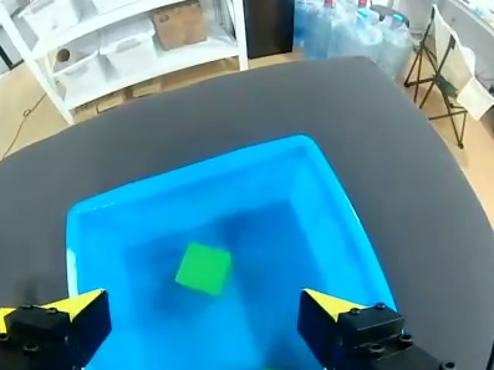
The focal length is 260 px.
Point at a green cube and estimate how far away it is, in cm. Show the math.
Location: (203, 269)
Edges: (181, 261), (226, 275)
Size in the image = √((226 − 181)² + (275 − 261)²) = 47 px
Real size ≈ 3.1 cm
Distance = focal length × real size / size in the image = 260 × 3.1 / 47 = 17.1 cm
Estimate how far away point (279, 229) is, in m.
0.20
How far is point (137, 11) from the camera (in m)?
0.95
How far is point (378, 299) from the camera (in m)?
0.11
